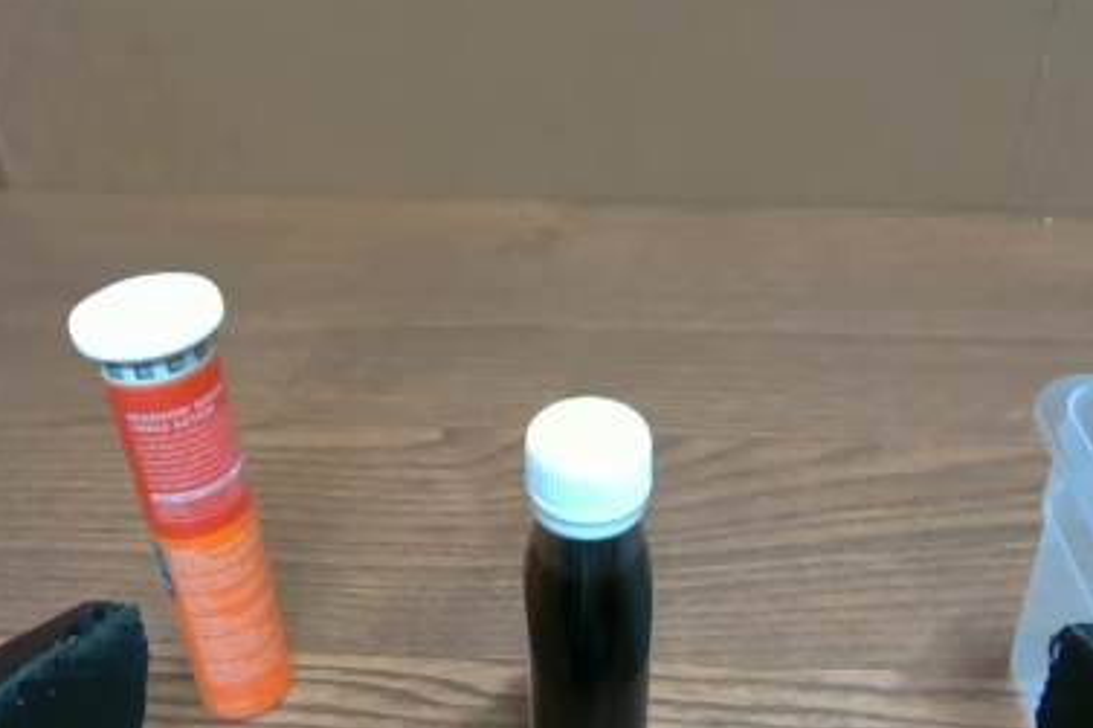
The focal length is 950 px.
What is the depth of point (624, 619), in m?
0.221
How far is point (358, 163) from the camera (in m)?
0.613
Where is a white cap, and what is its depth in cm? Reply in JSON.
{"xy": [584, 439], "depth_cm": 21.4}
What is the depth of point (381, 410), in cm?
41.5
